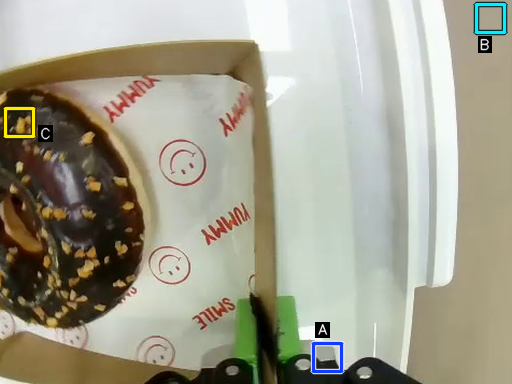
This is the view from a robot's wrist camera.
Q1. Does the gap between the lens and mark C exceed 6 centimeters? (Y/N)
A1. Y

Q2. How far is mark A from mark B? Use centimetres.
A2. 14.4 centimeters

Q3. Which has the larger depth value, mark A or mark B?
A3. mark B

